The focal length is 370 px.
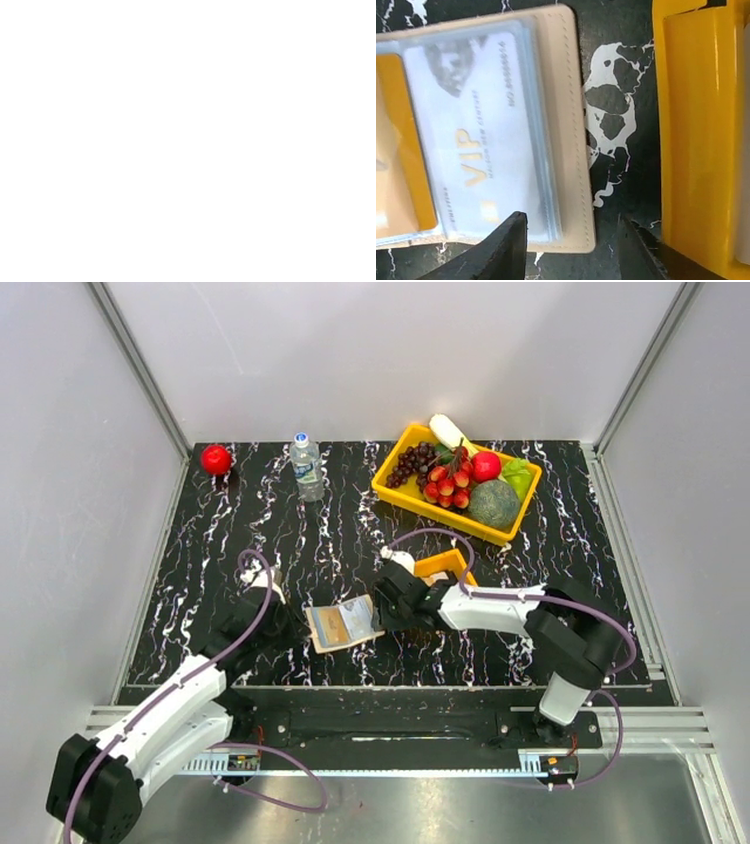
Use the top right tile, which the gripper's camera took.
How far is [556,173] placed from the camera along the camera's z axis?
0.157 metres

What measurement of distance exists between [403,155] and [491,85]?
5.6cm

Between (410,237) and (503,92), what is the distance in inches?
3.58

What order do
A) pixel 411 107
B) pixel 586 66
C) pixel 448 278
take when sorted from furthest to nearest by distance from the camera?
pixel 411 107, pixel 586 66, pixel 448 278

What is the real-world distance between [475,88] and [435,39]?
0.085 ft

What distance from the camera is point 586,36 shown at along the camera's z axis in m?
0.145

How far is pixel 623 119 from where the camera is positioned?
14.8 centimetres

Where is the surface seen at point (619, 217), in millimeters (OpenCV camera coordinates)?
(24, 33, 155)

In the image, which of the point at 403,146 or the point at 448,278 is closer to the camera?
the point at 448,278

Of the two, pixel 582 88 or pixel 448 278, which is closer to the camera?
pixel 448 278

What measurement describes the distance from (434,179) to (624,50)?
10.5 centimetres

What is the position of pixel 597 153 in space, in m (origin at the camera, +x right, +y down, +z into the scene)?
(0.014, 0.006, 0.154)

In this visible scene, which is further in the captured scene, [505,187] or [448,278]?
[505,187]

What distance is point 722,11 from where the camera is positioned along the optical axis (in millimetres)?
89

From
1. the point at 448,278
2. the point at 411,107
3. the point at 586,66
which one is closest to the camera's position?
the point at 448,278

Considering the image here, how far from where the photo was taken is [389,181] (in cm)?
17.3

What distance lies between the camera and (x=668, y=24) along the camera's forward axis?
0.316ft

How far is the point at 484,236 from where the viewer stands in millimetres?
177

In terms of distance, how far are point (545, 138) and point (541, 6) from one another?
51mm

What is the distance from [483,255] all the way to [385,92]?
0.336 feet

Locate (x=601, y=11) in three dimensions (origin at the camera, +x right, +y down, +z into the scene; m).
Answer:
(0.014, -0.047, 0.142)

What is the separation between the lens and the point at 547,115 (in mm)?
152

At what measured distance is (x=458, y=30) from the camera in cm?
15.7
